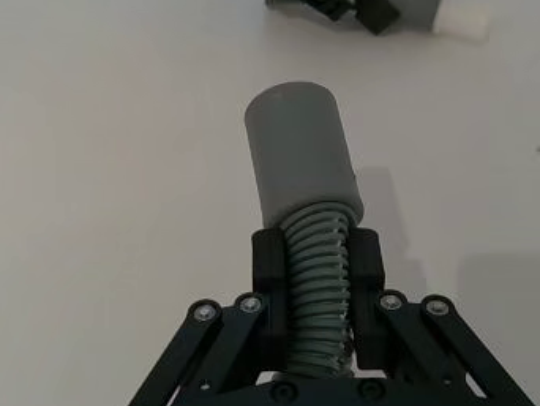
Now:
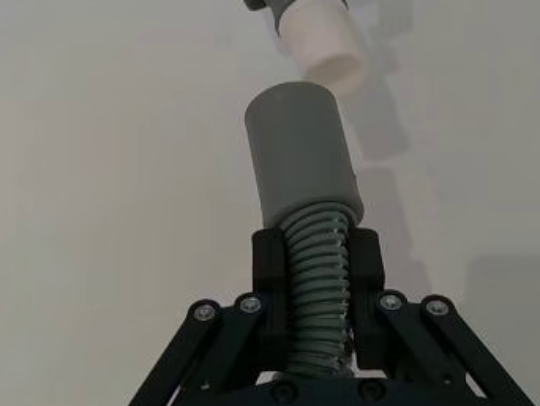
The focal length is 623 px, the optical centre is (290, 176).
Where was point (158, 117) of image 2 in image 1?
[144, 133]
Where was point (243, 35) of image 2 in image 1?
[230, 47]
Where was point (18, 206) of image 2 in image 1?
[1, 228]
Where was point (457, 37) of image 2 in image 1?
[445, 44]
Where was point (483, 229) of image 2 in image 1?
[478, 240]
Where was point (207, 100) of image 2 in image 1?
[194, 114]
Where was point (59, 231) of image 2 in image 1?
[44, 253]
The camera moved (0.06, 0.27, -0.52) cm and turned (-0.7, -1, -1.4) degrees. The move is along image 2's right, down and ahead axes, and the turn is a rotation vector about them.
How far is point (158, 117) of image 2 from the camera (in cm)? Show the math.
In image 1: (144, 133)
Lens distortion: small
Corrected for the turn = (144, 133) rotated by (0.7, 1, 1.4) degrees = (156, 122)
Disparity in y = 122 - 117 = 5 px, too small to triangulate
Depth by eye: about 28.7 cm
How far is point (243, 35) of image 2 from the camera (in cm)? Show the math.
In image 1: (230, 47)
Lens distortion: small
Corrected for the turn = (230, 47) rotated by (0.7, 1, 1.4) degrees = (244, 38)
Disparity in y = 38 - 35 = 3 px, too small to triangulate
Depth by eye: about 31.8 cm
